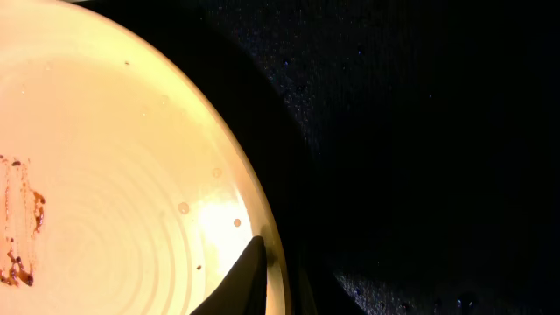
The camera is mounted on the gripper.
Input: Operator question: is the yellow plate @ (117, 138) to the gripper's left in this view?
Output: yes
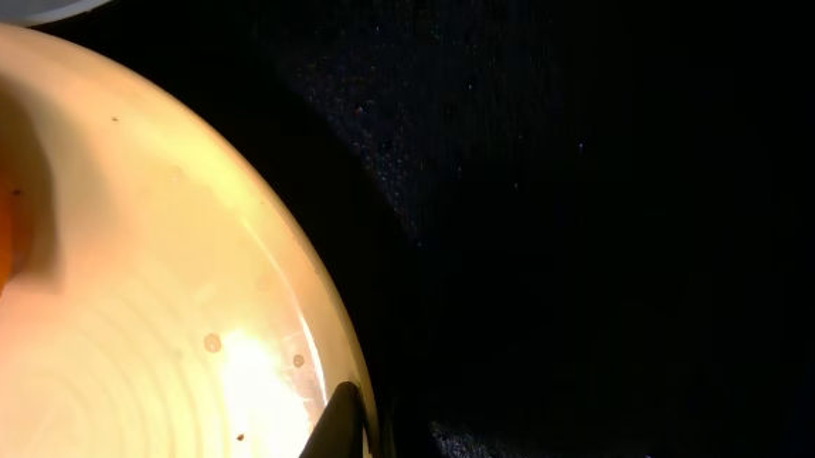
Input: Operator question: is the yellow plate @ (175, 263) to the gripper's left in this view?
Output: yes
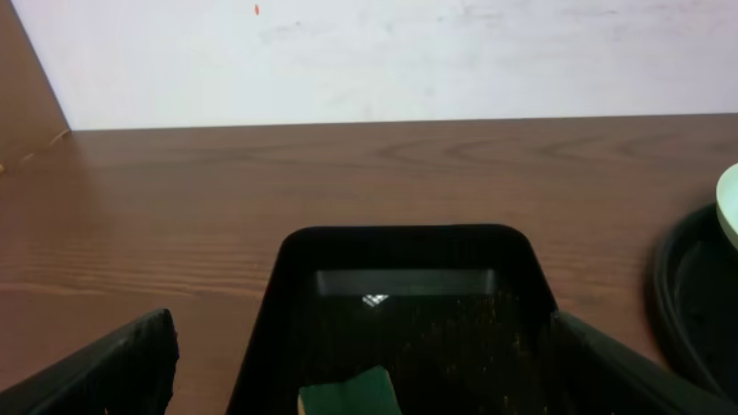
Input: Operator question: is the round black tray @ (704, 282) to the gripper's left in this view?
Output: no
